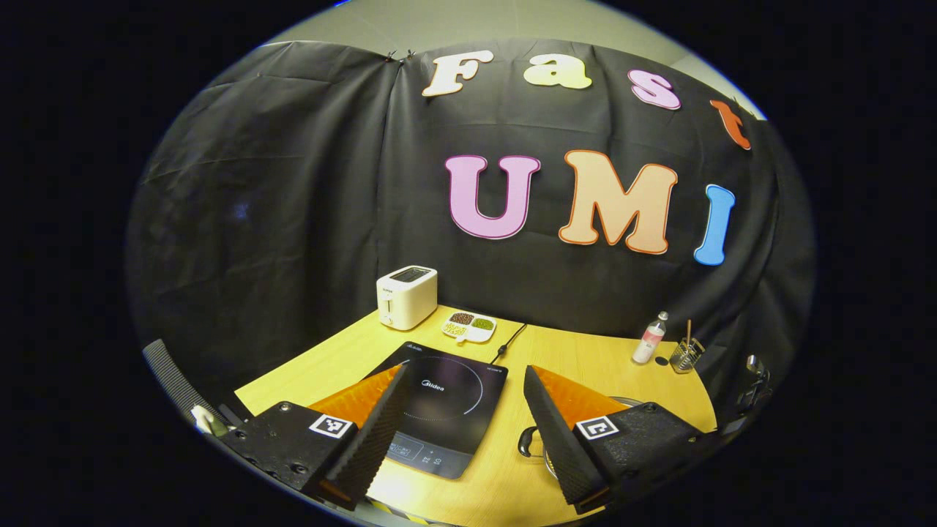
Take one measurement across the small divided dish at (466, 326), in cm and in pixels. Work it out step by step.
Physical size ≈ 15.0 cm
Opposite edges: (444, 322), (492, 334)
Apparent size = √((492 − 444)² + (334 − 322)²) = 49 px
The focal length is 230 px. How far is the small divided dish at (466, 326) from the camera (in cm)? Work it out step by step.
Distance = focal length × physical size / apparent size = 230 × 15.0 / 49 = 70.4 cm
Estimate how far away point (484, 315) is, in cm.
78.7
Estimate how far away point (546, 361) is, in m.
0.549
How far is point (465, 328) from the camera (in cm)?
67.6
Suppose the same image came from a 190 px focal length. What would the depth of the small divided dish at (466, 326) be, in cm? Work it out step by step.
Distance = focal length × physical size / apparent size = 190 × 15.0 / 49 = 58.2 cm
